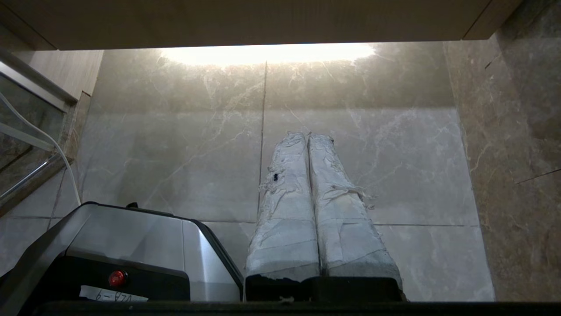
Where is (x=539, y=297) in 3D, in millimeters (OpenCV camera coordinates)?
(503, 271, 555)

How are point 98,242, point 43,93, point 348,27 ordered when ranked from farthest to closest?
1. point 43,93
2. point 348,27
3. point 98,242

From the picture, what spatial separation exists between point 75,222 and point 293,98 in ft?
2.025

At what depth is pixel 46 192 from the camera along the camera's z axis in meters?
0.799

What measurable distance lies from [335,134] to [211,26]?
0.426 meters

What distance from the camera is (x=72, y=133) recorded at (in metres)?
0.834

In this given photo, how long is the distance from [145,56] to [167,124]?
273 mm

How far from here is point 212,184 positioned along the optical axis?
790mm

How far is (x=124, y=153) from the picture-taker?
0.835 m

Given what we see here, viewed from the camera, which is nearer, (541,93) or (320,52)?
(541,93)

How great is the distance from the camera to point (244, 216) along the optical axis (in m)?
0.756

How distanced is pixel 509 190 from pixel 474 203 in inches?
4.69

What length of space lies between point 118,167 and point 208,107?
1.038 feet

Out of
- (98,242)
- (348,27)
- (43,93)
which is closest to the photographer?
(98,242)

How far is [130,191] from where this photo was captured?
800mm

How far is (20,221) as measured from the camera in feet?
2.526

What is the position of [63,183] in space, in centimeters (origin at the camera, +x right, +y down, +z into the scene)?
(-63.2, 6.9, 80.9)

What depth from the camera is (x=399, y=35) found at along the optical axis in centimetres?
65.4

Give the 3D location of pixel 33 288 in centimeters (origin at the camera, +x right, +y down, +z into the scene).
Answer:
(-44.8, 23.2, 50.6)

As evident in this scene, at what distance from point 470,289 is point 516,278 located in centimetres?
10.1

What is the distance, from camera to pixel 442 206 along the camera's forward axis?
28.79 inches

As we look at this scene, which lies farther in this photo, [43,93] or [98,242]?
[43,93]
